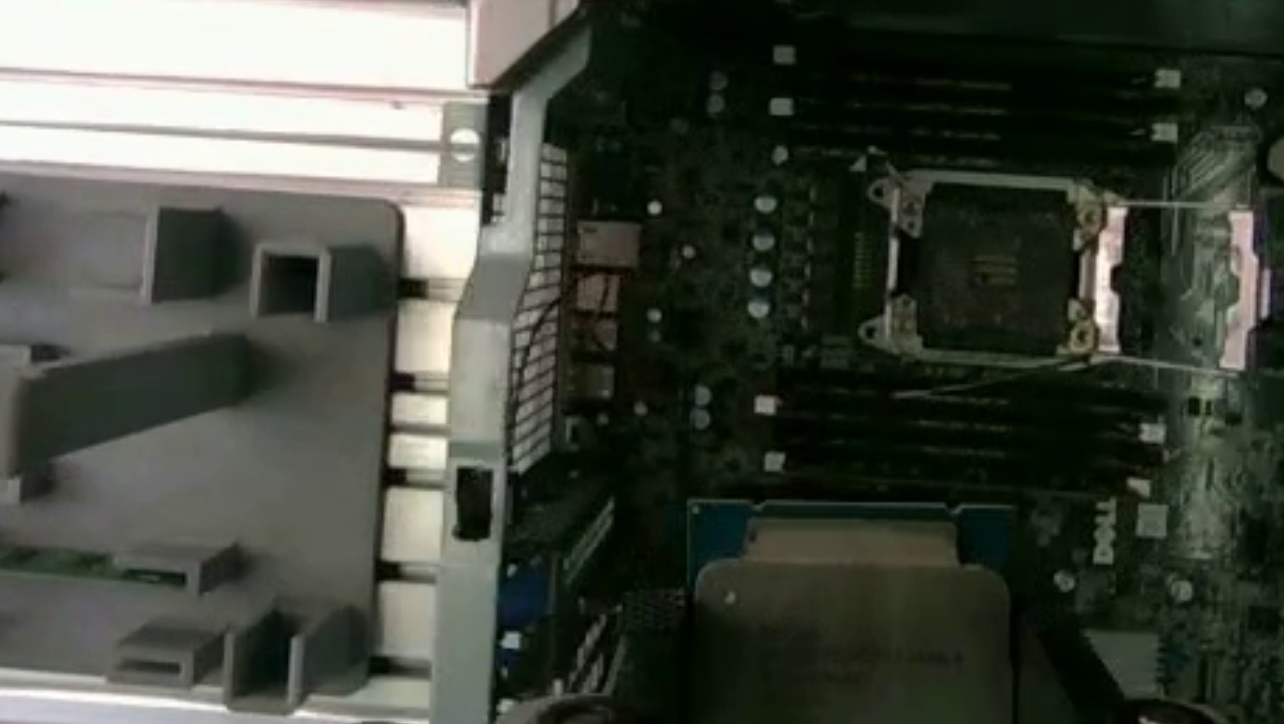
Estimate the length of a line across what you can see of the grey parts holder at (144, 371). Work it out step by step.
Actual span ≈ 19.9 cm
Edge pixels: (112, 678), (149, 186)
Apparent span = √((149 − 112)² + (678 − 186)²) = 493 px
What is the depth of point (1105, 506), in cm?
43.7
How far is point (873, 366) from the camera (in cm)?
44.0
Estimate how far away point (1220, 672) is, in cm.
43.3
